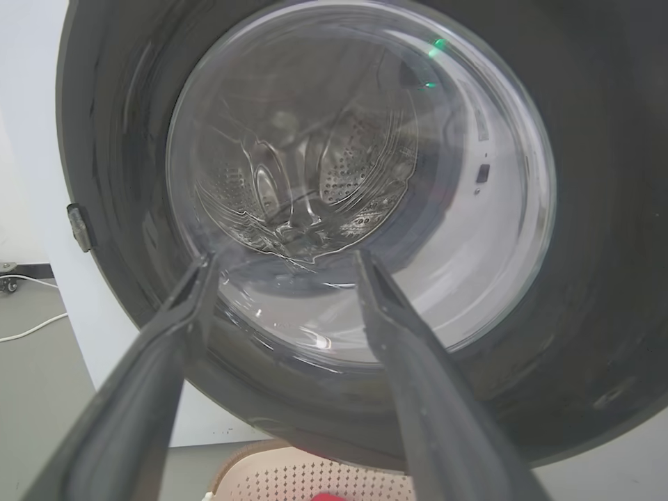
Locate the drum and estimate the distance from the camera (inches).
(x=303, y=181), 16.3 inches
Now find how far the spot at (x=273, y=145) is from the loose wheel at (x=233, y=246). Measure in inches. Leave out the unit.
not in view
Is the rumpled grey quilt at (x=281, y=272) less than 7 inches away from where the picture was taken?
not visible
